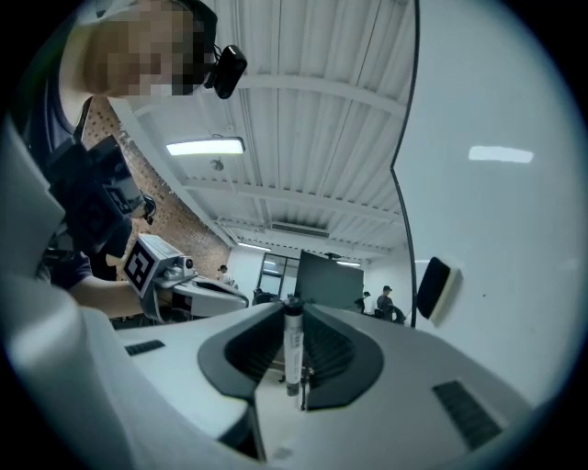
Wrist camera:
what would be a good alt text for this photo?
a fisheye view from a gripper in a large white-ceilinged room, with a person leaning in on the left and a white board on the right.
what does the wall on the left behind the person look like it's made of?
it looks like it's made of brick.
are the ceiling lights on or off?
they're on
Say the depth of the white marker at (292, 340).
9 cm
